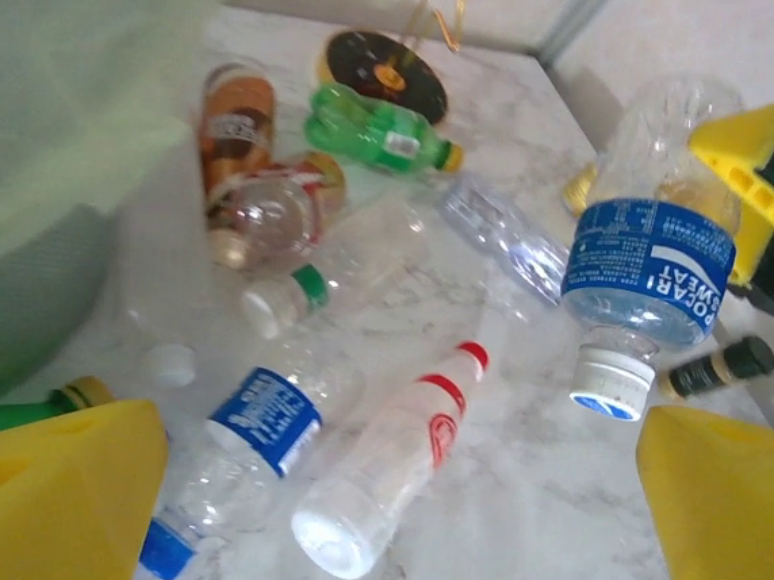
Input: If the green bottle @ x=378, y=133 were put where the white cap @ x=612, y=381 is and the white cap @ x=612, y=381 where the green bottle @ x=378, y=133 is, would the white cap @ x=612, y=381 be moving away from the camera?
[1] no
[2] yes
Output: [2]
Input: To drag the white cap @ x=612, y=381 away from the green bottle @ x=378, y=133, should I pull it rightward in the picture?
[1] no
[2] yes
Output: [2]
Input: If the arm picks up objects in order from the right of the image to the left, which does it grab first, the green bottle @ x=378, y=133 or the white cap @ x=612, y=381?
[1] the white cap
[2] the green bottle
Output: [1]
